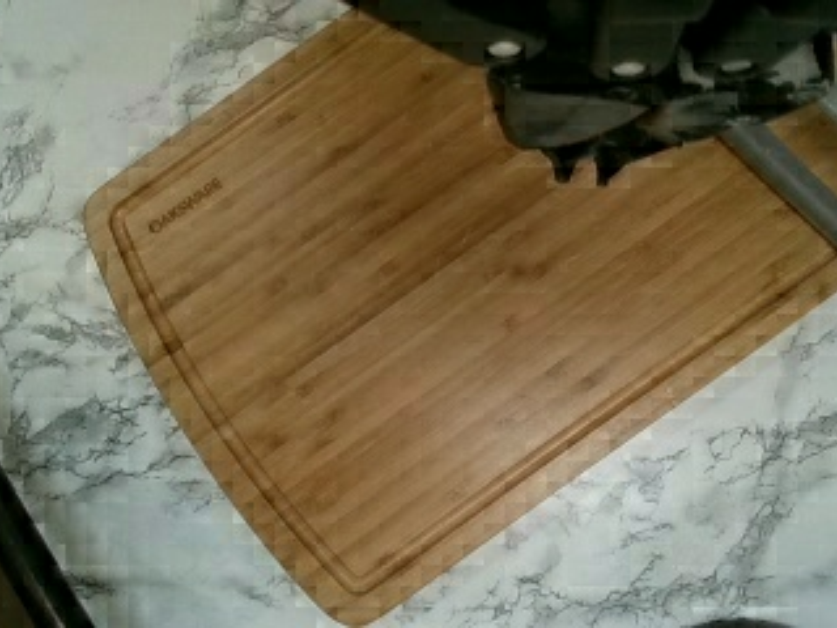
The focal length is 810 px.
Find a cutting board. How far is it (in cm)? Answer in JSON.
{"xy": [466, 325], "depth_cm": 44.8}
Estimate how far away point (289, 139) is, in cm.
46.8
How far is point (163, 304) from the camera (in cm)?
46.3
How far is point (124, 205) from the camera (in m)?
0.477
